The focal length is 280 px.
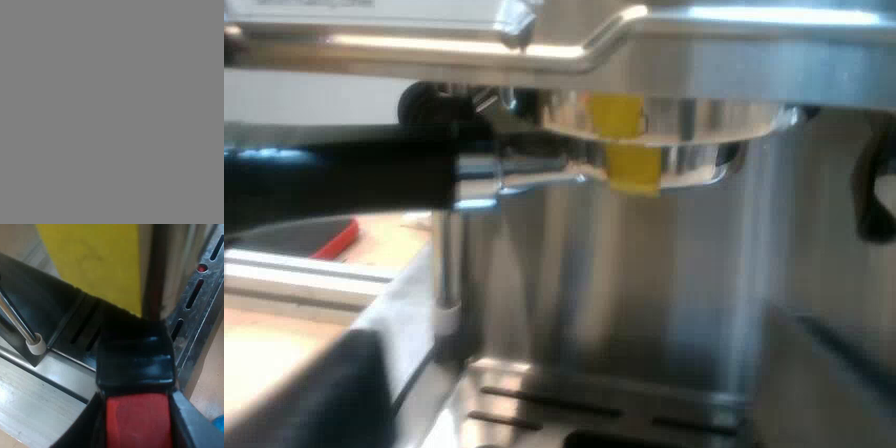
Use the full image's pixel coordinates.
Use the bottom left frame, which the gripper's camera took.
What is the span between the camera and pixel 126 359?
3.67 inches

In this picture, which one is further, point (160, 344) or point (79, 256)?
point (160, 344)

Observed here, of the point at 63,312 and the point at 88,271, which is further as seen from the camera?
the point at 63,312

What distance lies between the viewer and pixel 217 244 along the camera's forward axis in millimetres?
291

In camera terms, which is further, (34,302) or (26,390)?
(26,390)

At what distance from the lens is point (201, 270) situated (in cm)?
28.1

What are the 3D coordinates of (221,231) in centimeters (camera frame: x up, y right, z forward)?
(10.9, 11.4, 29.7)

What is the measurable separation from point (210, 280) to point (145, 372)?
214mm

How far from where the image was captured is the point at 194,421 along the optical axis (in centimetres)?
8.4

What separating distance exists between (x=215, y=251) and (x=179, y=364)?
0.13m

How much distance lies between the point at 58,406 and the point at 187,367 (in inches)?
4.57

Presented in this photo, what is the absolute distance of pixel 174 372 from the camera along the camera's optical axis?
0.09 m

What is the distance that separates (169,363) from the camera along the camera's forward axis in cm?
9.1

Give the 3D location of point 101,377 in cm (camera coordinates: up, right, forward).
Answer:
(-1.4, -0.4, 9.2)

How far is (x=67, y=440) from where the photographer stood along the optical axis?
0.255 ft

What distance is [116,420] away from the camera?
8.9 centimetres
